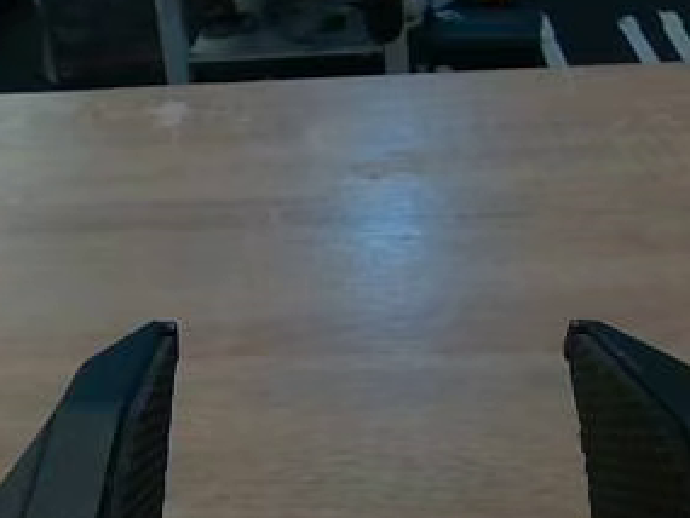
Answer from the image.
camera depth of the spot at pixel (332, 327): 13 in
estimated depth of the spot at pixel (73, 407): 3 in
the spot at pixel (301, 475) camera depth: 10 in
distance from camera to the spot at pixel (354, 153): 17 in
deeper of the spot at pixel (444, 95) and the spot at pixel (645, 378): the spot at pixel (444, 95)
